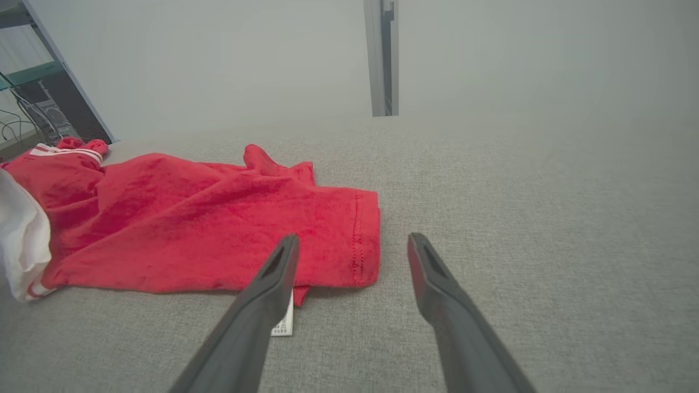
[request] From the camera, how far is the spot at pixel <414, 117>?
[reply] 0.373 m
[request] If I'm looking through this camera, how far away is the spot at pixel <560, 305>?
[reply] 0.144 m
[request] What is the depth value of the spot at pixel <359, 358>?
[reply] 0.141 m
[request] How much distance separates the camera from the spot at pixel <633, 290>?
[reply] 0.142 m
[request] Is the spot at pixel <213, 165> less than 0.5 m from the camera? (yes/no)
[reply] yes
